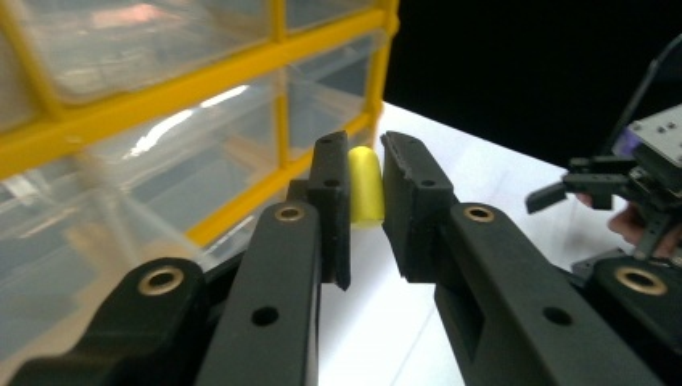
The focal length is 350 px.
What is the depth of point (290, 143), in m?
0.265
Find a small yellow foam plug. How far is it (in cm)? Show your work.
Position in the image: (362, 160)
Edges: (365, 146), (368, 227)
Size in the image = √((368 - 365)² + (227 - 146)²) = 81 px
Physical size ≈ 2.5 cm
Distance = focal length · physical size / size in the image = 350 · 2.5 / 81 = 10.8 cm
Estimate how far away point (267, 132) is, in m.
0.241
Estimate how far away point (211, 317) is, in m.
0.067
